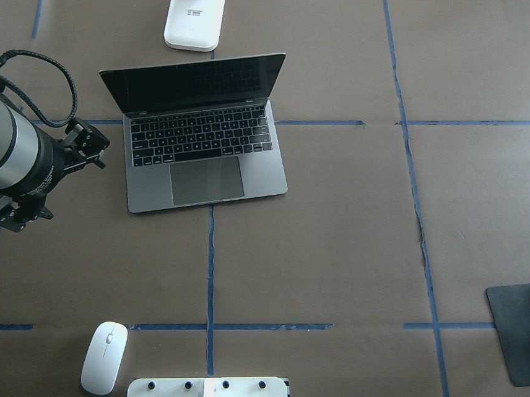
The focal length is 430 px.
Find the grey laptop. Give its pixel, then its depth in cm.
(162, 107), 89.5 cm
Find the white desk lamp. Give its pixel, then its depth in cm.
(194, 20), 96.6 cm
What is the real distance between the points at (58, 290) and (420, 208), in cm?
69.1
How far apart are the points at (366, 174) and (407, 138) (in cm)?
12.5
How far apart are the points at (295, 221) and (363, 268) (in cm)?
14.9
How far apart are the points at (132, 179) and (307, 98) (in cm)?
40.4
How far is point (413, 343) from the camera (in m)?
0.75
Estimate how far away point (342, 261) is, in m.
0.80
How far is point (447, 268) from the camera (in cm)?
79.3
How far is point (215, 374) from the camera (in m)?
0.73
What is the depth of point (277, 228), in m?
0.82
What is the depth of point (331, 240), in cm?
81.6
